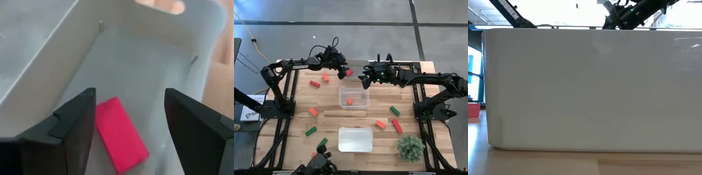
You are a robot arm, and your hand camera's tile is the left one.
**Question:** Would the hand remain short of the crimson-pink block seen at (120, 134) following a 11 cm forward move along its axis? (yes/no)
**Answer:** no

